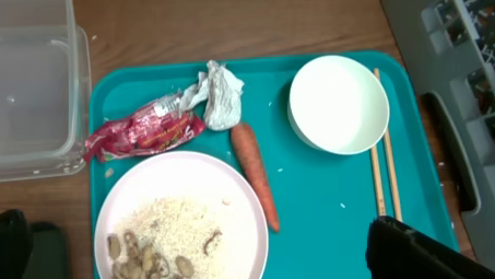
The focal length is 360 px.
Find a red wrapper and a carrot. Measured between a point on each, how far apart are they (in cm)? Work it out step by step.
Red wrapper: at (158, 128), depth: about 41.5 cm
Carrot: at (244, 139), depth: about 41.1 cm
Offset in the image plane: about 10.0 cm
Depth offset = 41.5 - 41.1 = 0.4 cm
Total distance = sqrt(offset in the image plane^2 + depth offset^2) = sqrt(10.0^2 + 0.4^2) = 10.0 cm
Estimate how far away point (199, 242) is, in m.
0.389
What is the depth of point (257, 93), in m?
0.456
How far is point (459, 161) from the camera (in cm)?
43.3
